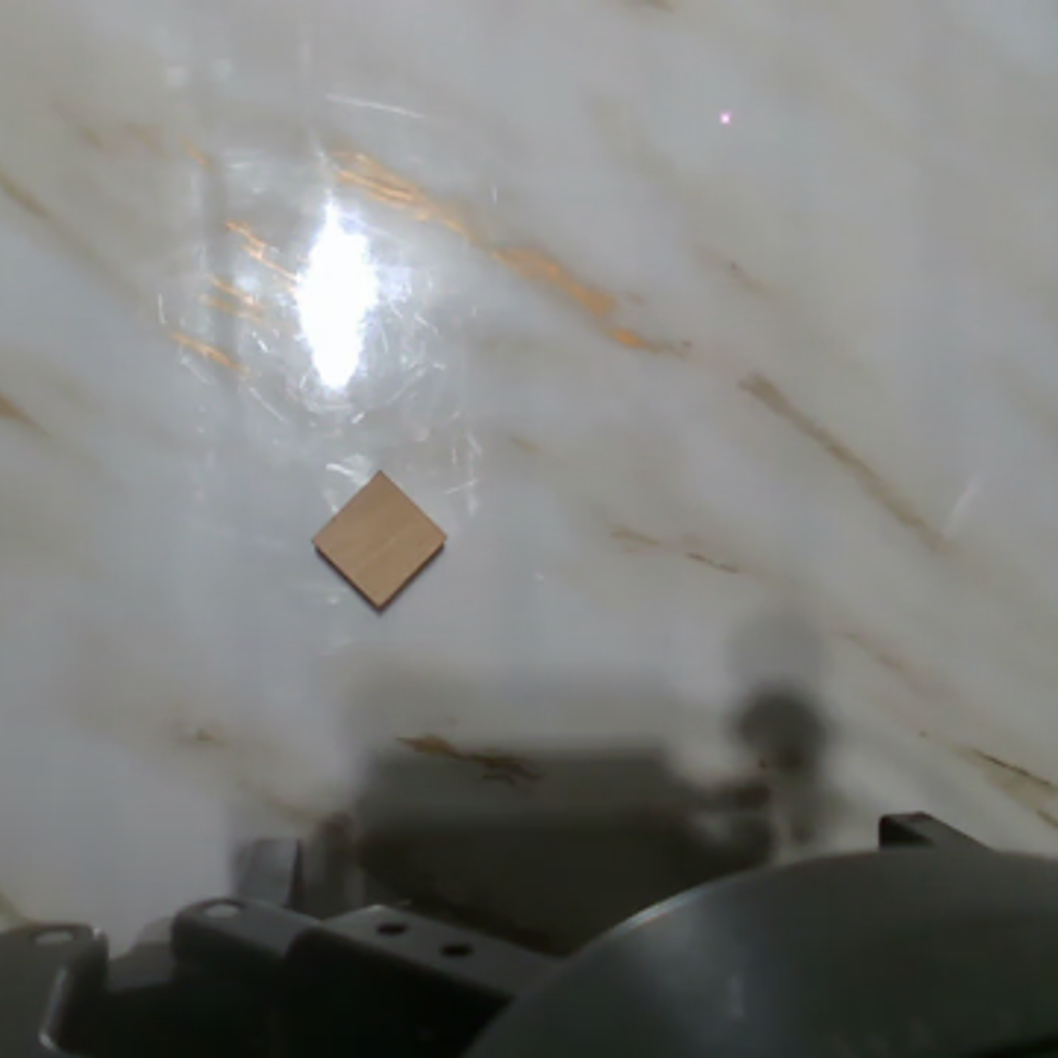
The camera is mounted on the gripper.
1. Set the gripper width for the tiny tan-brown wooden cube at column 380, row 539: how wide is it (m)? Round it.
around 0.03 m
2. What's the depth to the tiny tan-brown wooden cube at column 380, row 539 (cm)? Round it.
around 42 cm
